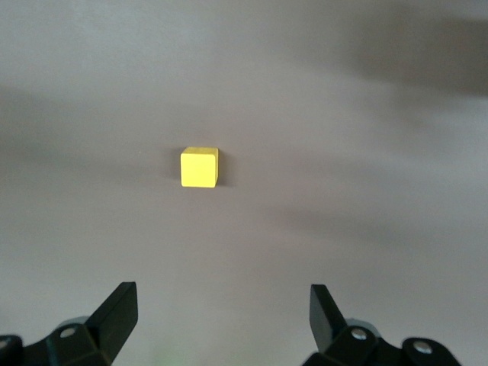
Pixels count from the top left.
Self-check: in my camera frame, up or down to aim at the yellow block? -> up
Say whether the arm needs to shift left or right to align with the yellow block. -> left
How far from the camera would you say the yellow block is? -> 42.1 cm
